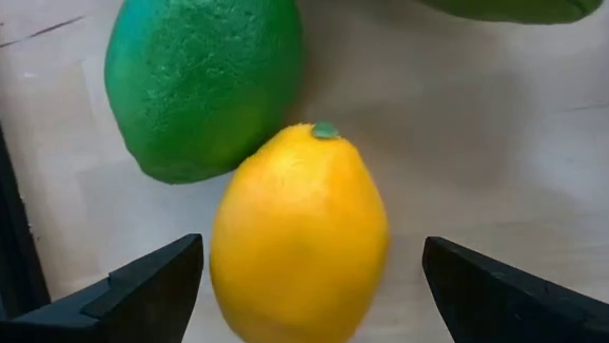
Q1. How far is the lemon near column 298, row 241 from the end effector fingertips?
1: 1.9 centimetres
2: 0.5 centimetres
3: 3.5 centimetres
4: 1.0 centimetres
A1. 3

